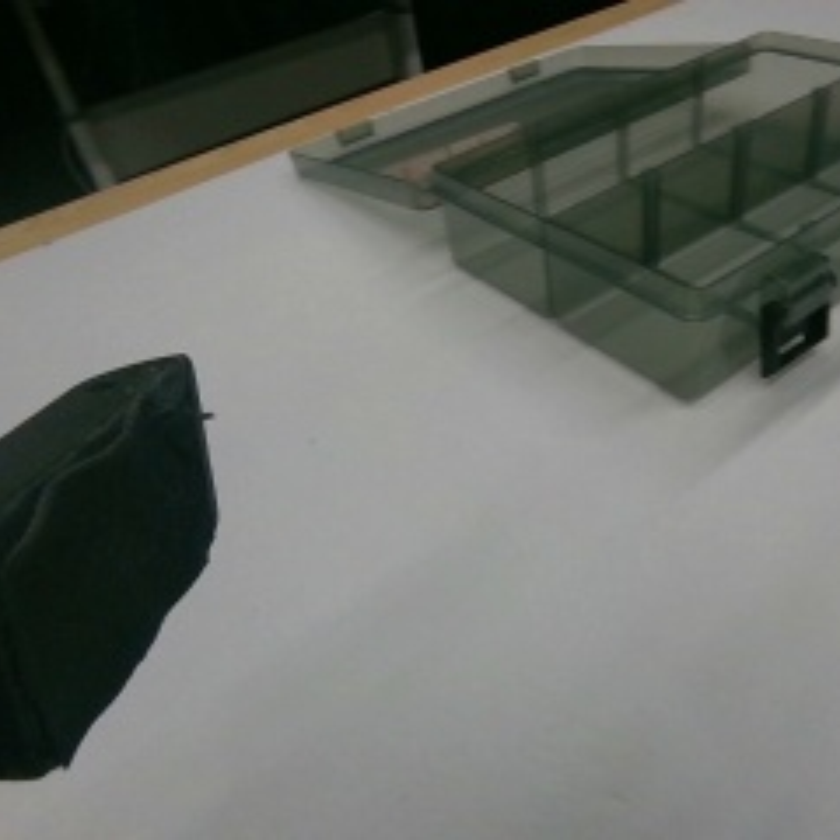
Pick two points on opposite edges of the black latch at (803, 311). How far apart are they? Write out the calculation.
Real size ≈ 3.2 cm
Edge pixels: (759, 356), (834, 282)
Size in the image = √((834 − 759)² + (356 − 282)²) = 105 px
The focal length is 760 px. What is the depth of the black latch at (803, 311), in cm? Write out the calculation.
Depth = focal length × real size / size in the image = 760 × 3.2 / 105 = 23.2 cm
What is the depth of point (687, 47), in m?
0.499
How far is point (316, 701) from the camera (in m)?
0.169
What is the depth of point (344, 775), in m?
0.156
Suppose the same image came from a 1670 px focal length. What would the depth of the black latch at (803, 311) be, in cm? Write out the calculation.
Depth = focal length × real size / size in the image = 1670 × 3.2 / 105 = 50.9 cm
